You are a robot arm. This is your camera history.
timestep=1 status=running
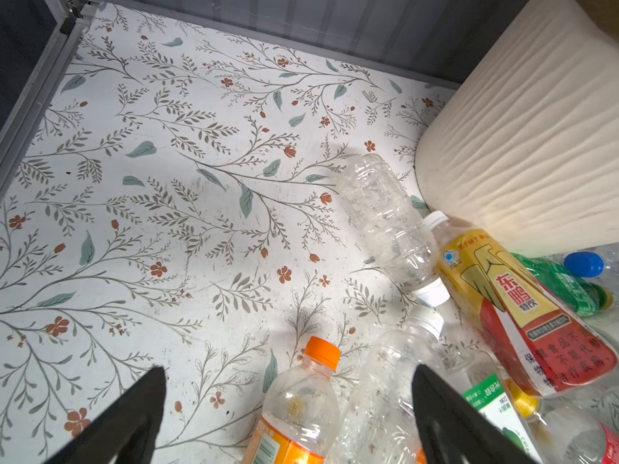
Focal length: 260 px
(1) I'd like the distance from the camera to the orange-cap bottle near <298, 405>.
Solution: The camera is 20.2cm from the orange-cap bottle near <298, 405>.
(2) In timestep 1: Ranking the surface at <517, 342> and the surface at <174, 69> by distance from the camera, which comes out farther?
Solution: The surface at <174, 69> is more distant.
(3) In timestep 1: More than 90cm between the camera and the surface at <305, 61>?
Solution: No.
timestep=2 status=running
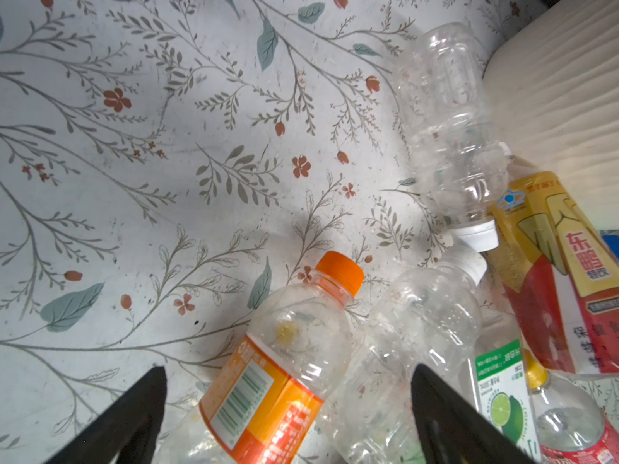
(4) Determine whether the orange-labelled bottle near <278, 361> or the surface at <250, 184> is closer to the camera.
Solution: The orange-labelled bottle near <278, 361> is the nearer one.
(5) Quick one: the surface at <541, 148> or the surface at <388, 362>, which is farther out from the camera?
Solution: I think the surface at <541, 148>.
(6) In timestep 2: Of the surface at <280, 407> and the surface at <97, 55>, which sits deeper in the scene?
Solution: The surface at <97, 55> lies farther out.
